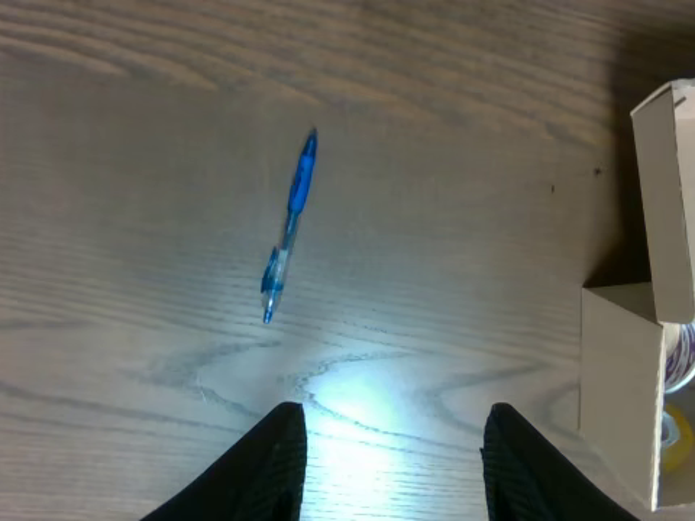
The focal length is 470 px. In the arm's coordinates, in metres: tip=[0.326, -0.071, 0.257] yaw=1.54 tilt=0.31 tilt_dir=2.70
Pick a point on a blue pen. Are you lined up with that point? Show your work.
Blue pen: at (274, 277)
Going straight down, the gripper lands at: (344, 244)
Error right in the picture ≈ -0.053 m
Error up in the picture ≈ -0.024 m
Picture right, in the arm's axes = (cos(yaw), sin(yaw)) = (cos(1.54), sin(1.54)) = (0.031, 1.000)
Picture up, in the arm's axes = (-sin(yaw), cos(yaw)) = (-1.000, 0.031)
Move = error right × picture right + error up × picture up = -0.053 × (0.031, 1.000) + (-0.024) × (-1.000, 0.031) = (0.022, -0.054) m
New position = tip + move = (0.326, -0.071) + (0.022, -0.054) = (0.348, -0.125) m
Distance to move = √(0.022² + (-0.054)²) = 0.058 m
Lined up (within 0.02 m)? 0.058 ≥ 0.02, so no
